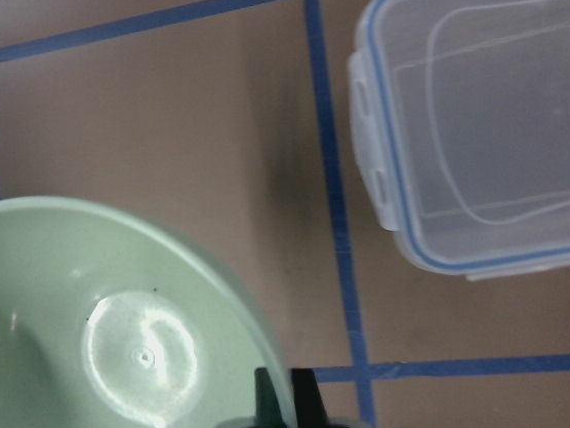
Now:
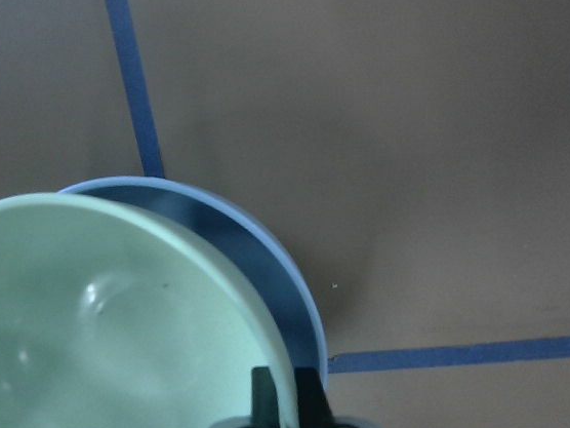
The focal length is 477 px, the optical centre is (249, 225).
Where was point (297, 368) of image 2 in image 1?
on the gripper
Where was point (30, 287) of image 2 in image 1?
out of view
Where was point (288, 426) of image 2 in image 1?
moved
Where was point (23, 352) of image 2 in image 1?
out of view
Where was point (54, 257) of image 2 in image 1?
out of view
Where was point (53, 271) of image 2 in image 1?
out of view
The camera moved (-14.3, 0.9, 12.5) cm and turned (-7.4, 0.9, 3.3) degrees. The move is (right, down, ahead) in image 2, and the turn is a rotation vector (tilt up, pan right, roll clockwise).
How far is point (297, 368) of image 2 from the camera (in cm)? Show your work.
Same point in image 1: it moves with the camera, so can't triangulate
Depth by eye ≈ 15.8 cm
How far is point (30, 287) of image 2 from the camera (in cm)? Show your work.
Same point in image 1: out of view, so can't triangulate
Depth by eye ≈ 18.4 cm
